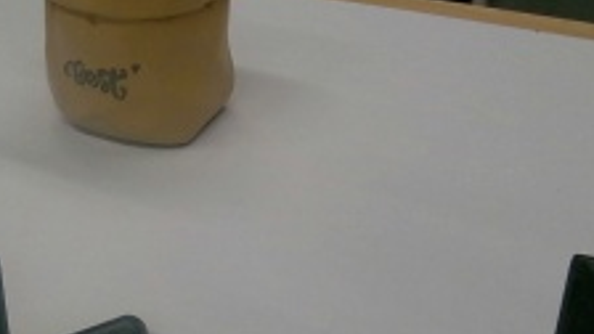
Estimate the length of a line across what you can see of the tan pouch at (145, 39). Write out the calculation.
True span ≈ 7.6 cm
Opposite edges: (46, 39), (226, 39)
Span in pixels = 226 - 46 = 180 px
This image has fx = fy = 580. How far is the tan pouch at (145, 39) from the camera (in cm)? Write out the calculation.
Distance from the camera = focal length * true span / span in pixels = 580 * 7.6 / 180 = 24.5 cm
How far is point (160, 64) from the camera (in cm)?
22.9
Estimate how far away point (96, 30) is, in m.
0.223
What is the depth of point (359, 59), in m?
0.326
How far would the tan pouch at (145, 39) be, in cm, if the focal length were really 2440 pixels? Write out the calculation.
Distance from the camera = focal length * true span / span in pixels = 2440 * 7.6 / 180 = 103.0 cm
